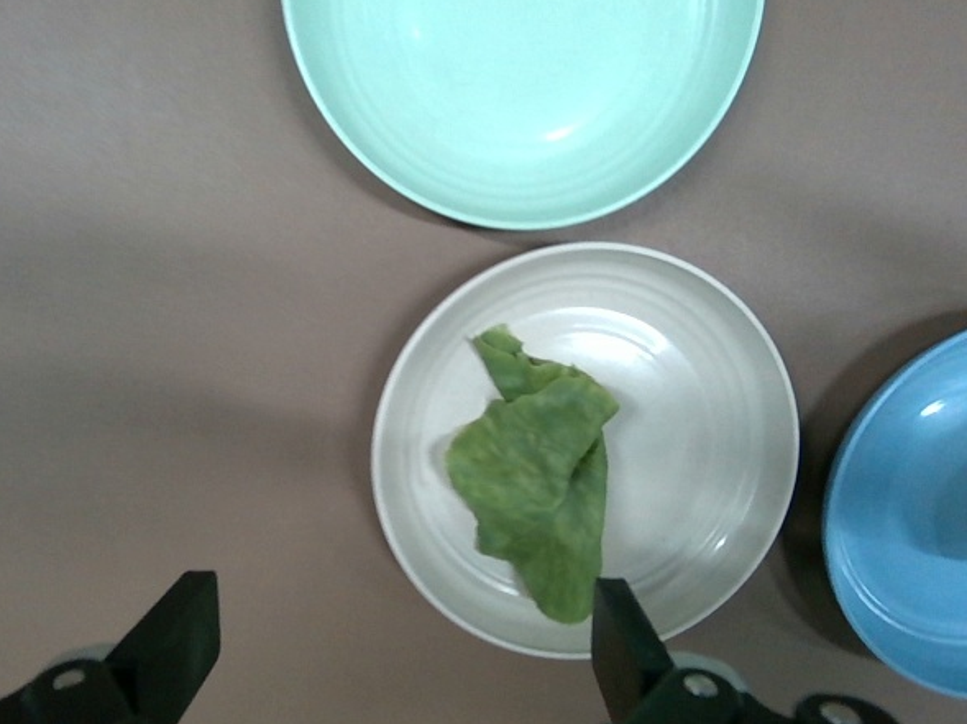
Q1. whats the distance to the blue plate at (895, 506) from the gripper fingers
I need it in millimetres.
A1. approximately 289 mm

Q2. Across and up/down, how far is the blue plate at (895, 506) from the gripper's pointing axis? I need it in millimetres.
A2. 241 mm right and 24 mm down

